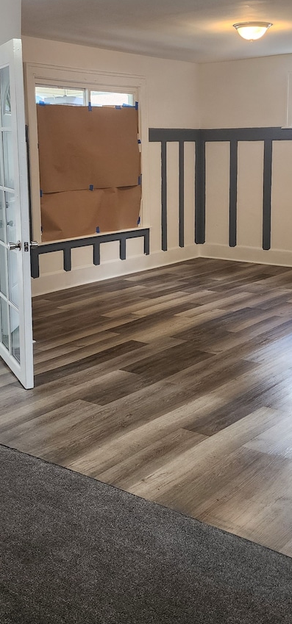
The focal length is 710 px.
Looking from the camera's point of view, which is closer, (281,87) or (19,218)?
(19,218)

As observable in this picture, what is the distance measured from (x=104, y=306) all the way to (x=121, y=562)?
402 cm

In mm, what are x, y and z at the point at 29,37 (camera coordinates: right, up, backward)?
(-1072, 2514, -6328)

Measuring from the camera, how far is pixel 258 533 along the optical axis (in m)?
2.73

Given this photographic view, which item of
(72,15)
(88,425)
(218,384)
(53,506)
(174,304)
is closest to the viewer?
(53,506)

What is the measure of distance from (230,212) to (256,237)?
46cm

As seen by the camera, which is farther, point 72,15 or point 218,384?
point 72,15

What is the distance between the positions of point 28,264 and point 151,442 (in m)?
1.27

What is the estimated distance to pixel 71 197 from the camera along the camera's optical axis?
23.1 feet

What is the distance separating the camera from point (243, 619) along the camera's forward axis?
2265 millimetres

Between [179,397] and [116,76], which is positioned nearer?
[179,397]

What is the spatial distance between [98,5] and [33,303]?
281cm

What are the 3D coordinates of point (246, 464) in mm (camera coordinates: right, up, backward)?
(461, -693, -3304)

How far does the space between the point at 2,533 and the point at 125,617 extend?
2.18 ft

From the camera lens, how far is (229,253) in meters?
8.92

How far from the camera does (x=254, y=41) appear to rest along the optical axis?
669 cm

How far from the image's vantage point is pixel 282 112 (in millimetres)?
7995

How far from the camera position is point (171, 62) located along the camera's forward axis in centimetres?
810

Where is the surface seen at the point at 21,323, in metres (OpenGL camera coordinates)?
(-0.72, -0.07, -4.10)

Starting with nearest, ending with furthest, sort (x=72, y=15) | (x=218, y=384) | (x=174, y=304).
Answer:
(x=218, y=384) < (x=72, y=15) < (x=174, y=304)

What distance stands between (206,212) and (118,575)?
689cm

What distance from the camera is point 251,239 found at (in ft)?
28.4

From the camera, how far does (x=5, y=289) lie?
183 inches
